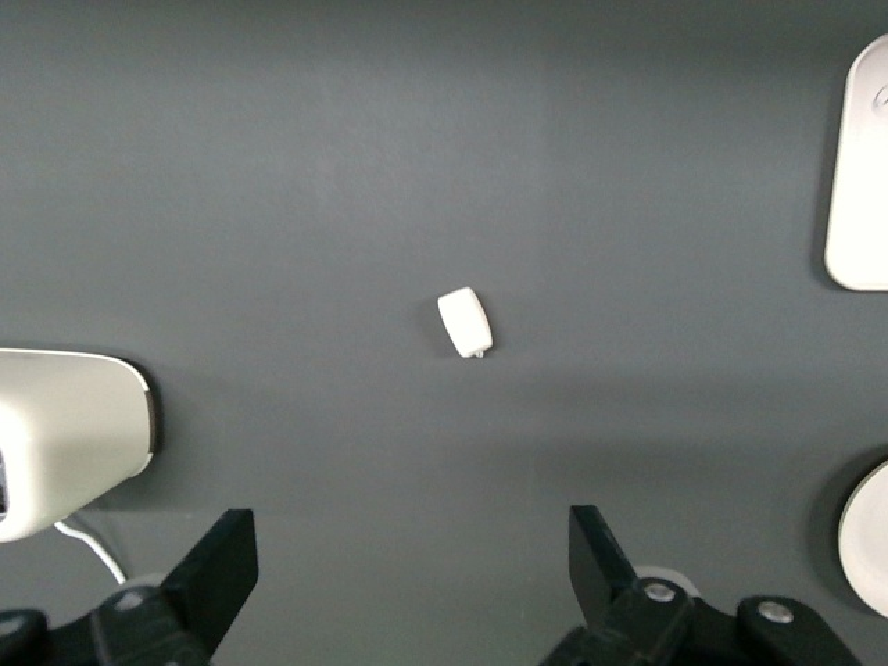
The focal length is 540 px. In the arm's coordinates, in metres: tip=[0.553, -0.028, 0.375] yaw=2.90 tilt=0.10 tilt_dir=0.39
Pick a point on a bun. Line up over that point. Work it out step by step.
Bun: at (464, 319)
Going straight down, the gripper lands at: (468, 349)
Error right in the image ≈ -0.003 m
Error up in the image ≈ 0.028 m
Image right, in the arm's axes = (cos(yaw), sin(yaw)) = (cos(2.90), sin(2.90)) = (-0.971, 0.239)
Image up, in the arm's axes = (-sin(yaw), cos(yaw)) = (-0.239, -0.971)
Move = error right × image right + error up × image up = -0.003 × (-0.971, 0.239) + 0.028 × (-0.239, -0.971) = (-0.004, -0.028) m
Goal = tip + move = (0.553, -0.028) + (-0.004, -0.028) = (0.549, -0.056) m
Distance to move = √((-0.004)² + (-0.028)²) = 0.028 m
Lined up before moving (within 0.02 m)? 0.028 ≥ 0.02, so no
